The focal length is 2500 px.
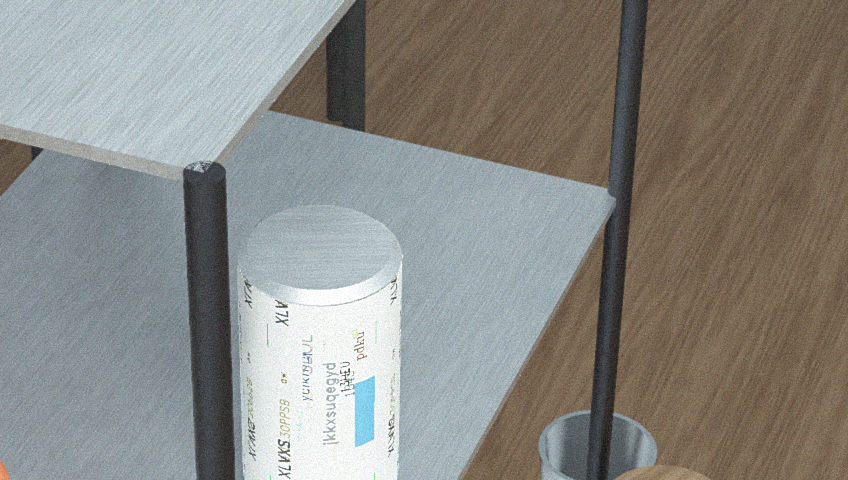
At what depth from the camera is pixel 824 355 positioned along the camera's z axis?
3.100 meters

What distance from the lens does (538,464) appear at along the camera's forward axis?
2.923m

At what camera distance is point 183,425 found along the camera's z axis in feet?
3.596

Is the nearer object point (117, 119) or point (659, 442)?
point (117, 119)

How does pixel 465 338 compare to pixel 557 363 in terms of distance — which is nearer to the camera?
pixel 465 338

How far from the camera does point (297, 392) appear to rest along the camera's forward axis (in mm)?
1001

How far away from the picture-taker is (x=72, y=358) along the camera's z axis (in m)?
1.132

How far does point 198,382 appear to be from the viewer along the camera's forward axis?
754 mm

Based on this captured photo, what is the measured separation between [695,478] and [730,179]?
6.913 feet

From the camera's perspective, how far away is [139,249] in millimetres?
1200

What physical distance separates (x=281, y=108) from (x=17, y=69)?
2775mm

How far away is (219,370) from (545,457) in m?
0.678

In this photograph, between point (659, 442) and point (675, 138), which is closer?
point (659, 442)

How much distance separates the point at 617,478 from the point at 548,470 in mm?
84

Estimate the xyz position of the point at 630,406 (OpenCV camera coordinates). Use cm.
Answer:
(24.8, 20.0, 301.2)

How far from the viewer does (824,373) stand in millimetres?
3071

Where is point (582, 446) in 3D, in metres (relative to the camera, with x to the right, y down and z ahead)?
(0.092, 0.120, 1.453)

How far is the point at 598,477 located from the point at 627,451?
0.320 ft

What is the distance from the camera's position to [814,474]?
2.919 meters

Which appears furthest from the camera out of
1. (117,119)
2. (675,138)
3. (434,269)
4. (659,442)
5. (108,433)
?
(675,138)

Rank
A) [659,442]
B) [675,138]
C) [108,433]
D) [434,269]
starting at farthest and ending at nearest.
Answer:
1. [675,138]
2. [659,442]
3. [434,269]
4. [108,433]

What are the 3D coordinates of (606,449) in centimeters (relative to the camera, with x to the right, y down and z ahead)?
(9.8, 11.2, 134.1)

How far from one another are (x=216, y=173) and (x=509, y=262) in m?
0.495
